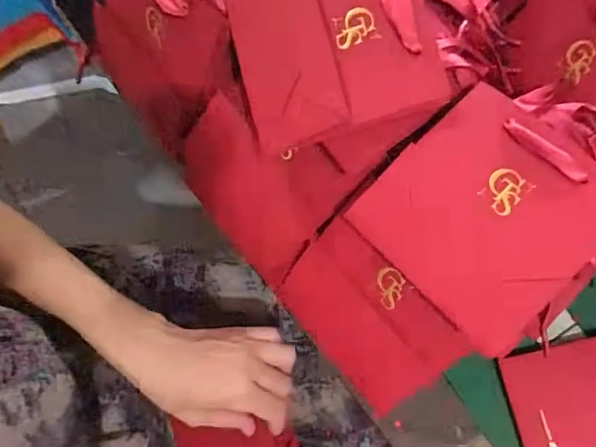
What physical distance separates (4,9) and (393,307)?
3.288 ft

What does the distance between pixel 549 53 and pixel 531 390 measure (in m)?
0.29

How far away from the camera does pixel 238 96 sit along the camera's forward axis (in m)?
0.38

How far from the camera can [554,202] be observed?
279mm

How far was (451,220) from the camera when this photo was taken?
0.978 feet

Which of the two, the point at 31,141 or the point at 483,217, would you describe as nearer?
the point at 483,217

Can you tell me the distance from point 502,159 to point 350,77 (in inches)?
4.92

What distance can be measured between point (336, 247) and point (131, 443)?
0.27 metres

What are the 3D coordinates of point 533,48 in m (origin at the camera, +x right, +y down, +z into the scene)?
(0.207, -0.151, 0.378)

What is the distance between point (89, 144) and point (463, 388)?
3.246 ft

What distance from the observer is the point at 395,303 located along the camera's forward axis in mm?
325

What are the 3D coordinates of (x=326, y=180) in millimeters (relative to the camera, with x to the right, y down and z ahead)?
(26, -32, 354)

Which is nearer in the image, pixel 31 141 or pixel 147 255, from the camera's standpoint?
pixel 147 255

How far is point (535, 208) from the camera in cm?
28.3

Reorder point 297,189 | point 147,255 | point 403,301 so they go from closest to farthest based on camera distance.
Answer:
point 403,301 → point 297,189 → point 147,255

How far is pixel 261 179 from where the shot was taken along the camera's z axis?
38.6 centimetres

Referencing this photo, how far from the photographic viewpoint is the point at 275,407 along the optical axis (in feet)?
1.15

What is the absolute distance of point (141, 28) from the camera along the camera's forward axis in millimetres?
434

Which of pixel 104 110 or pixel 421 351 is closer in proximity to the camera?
pixel 421 351

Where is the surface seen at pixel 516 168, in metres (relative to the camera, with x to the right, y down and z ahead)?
(0.152, -0.038, 0.291)

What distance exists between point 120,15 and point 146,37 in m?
0.03

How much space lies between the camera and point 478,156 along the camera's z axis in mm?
300

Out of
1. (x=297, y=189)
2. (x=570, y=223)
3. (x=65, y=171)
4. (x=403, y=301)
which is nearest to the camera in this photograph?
(x=570, y=223)
